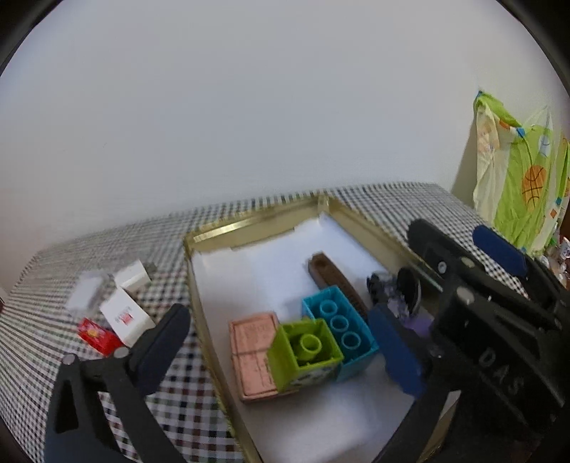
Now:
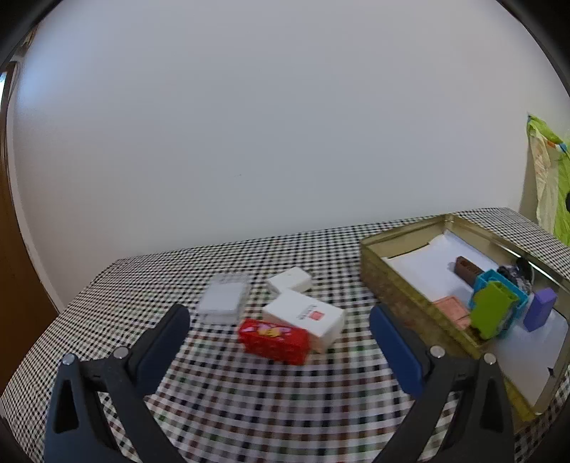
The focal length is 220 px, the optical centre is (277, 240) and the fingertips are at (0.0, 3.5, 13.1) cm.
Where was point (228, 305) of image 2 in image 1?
[83, 302]
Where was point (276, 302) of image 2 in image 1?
[107, 302]
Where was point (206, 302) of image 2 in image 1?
[72, 299]
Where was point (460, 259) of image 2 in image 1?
[317, 258]
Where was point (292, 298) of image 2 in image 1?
[119, 297]
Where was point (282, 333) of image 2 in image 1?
[99, 335]
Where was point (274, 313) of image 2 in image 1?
[104, 313]
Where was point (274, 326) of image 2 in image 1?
[96, 327]
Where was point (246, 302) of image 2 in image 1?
[102, 297]
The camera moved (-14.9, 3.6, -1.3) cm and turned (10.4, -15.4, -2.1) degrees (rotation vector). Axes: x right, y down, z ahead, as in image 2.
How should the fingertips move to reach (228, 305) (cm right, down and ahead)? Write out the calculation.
Match in image 1: (83, 302)
Lens distortion: too large to triangulate
Depth ≈ 26.1 cm
Right of the camera ≈ -6.0 cm
Down from the camera ≈ 8.1 cm
From the fingertips = (right, down, depth) − fingertips = (-6.0, 8.1, 26.1) − (0.0, 3.5, 13.1) = (-6.0, 4.6, 13.0) cm
If I closed now, would that point be between the fingertips? no
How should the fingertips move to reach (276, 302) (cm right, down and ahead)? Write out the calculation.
Match in image 1: (107, 302)
Lens distortion: too large to triangulate
Depth ≈ 24.4 cm
Right of the camera ≈ -0.1 cm
Down from the camera ≈ 7.1 cm
From the fingertips = (right, down, depth) − fingertips = (-0.1, 7.1, 24.4) − (0.0, 3.5, 13.1) = (-0.1, 3.6, 11.3) cm
If I closed now, would that point be between the fingertips? no
